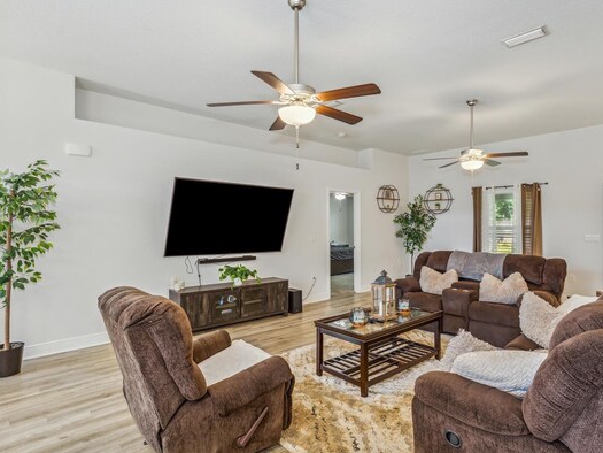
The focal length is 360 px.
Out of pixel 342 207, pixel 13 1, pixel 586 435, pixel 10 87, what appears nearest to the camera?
pixel 586 435

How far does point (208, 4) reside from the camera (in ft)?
8.77

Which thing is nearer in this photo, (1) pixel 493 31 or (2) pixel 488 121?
(1) pixel 493 31

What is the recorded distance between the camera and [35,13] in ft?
9.50

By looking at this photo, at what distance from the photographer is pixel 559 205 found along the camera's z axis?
590 cm

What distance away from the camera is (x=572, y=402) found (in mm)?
1260

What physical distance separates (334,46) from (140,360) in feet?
9.37

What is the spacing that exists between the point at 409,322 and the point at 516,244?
14.4 ft

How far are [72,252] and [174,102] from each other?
85.3 inches

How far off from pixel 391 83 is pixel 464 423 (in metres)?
3.47

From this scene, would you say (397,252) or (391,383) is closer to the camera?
(391,383)

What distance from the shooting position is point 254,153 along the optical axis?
18.2ft

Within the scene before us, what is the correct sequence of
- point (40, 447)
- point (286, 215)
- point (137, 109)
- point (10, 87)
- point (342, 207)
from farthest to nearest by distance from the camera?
point (342, 207) → point (286, 215) → point (137, 109) → point (10, 87) → point (40, 447)

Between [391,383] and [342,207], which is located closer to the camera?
[391,383]

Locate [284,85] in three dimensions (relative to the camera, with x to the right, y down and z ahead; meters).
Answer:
(-0.11, -0.98, 2.51)

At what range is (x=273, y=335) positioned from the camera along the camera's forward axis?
4514 millimetres

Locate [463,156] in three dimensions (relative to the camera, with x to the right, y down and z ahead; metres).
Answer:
(2.18, -0.93, 4.69)

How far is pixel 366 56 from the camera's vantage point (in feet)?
11.0

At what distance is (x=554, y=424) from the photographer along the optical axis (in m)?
1.31

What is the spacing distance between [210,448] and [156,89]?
3.87 metres

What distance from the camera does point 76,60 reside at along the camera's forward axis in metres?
3.65

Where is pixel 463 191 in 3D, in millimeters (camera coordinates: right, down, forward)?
(3318, -716, 7137)

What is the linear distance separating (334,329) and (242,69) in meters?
2.69
